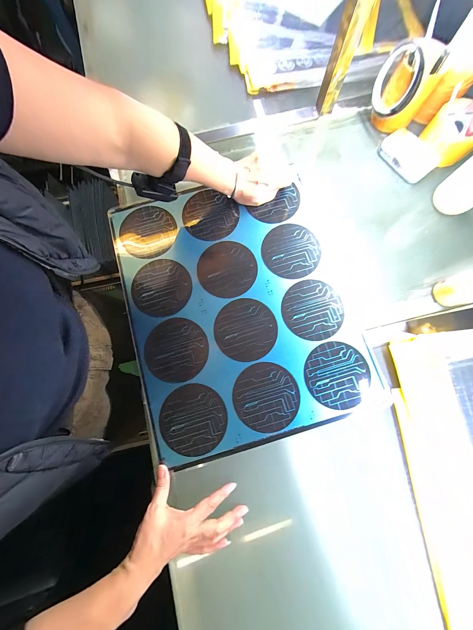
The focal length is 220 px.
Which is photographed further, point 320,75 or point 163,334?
point 320,75

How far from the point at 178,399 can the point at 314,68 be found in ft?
2.499

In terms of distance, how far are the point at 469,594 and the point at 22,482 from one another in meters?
0.624

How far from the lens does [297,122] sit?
1.597ft

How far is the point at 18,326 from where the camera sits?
0.566 feet

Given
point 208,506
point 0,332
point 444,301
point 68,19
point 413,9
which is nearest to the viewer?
point 0,332

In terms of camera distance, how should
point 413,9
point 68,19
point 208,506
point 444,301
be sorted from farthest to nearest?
point 68,19, point 413,9, point 444,301, point 208,506

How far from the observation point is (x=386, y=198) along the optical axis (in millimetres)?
476

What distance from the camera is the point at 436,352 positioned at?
37.9cm

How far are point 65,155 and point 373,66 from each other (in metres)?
0.663

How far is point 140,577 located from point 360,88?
0.954 meters

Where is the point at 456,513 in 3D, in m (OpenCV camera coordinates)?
(0.357, 0.324, 0.357)

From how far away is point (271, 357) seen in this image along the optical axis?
0.392 meters

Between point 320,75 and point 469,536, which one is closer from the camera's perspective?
point 469,536

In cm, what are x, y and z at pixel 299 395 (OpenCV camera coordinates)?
(10.9, 14.0, 38.2)

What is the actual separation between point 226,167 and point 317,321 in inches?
12.34

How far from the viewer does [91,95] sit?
0.210 metres

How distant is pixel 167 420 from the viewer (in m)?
0.375

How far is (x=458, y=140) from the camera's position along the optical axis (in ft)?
1.333

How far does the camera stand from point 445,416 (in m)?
0.376

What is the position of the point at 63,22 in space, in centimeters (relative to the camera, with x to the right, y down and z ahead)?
(-110.7, -186.7, 140.4)

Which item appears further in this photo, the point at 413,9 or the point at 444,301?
the point at 413,9

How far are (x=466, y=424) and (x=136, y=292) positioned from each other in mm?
621
